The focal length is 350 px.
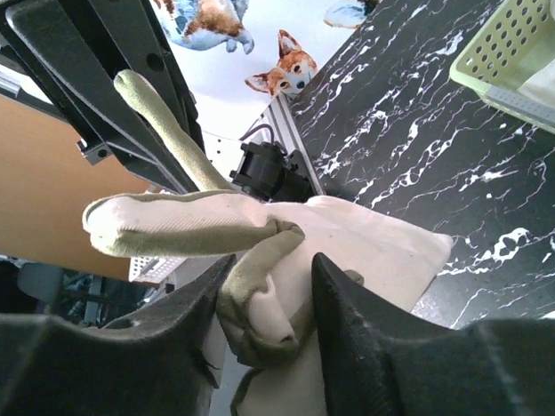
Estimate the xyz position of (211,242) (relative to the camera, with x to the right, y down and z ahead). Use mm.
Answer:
(-22, 11, 117)

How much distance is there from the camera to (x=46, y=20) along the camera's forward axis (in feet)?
0.490

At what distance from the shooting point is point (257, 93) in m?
0.843

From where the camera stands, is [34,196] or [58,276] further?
[58,276]

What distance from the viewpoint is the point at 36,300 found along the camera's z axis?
2.327 metres

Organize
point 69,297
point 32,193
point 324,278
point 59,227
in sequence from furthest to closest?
point 69,297 > point 59,227 > point 32,193 > point 324,278

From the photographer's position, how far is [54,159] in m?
1.006

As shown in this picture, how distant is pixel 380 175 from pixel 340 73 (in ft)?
0.915

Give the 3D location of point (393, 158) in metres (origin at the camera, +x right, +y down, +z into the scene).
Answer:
(0.176, -0.075, 0.527)

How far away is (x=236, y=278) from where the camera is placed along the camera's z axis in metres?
0.115

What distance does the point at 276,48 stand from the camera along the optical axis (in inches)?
30.36

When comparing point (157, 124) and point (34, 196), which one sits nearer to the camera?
point (157, 124)

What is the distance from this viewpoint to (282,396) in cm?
11.4

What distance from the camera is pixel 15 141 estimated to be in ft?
3.102

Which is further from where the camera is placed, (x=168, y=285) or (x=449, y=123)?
(x=168, y=285)

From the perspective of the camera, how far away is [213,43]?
0.735m

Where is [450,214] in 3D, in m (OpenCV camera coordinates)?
(0.215, 0.008, 0.429)

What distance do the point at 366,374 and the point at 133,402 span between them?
0.120 feet

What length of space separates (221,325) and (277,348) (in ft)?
0.065

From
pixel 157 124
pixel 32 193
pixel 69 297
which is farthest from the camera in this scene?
pixel 69 297

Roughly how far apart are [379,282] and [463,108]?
0.390 metres

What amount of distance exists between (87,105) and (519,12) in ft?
1.496

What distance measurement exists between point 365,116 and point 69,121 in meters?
0.498
